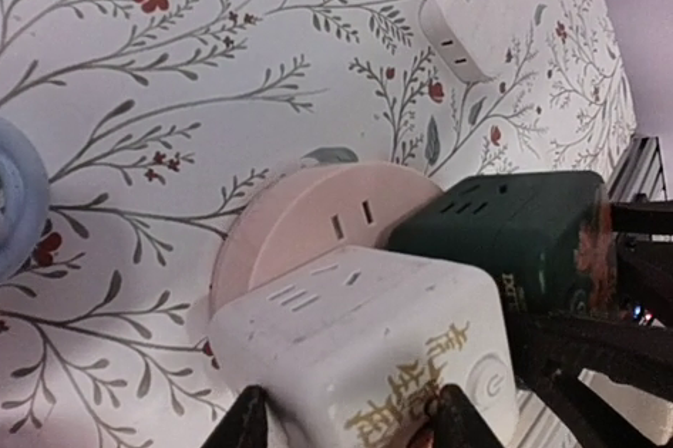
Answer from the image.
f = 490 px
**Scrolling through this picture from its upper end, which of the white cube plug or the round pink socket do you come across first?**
the round pink socket

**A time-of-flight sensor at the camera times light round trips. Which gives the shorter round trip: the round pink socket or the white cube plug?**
the white cube plug

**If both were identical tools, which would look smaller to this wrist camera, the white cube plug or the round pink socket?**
the round pink socket

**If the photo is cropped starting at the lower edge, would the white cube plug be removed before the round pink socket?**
yes

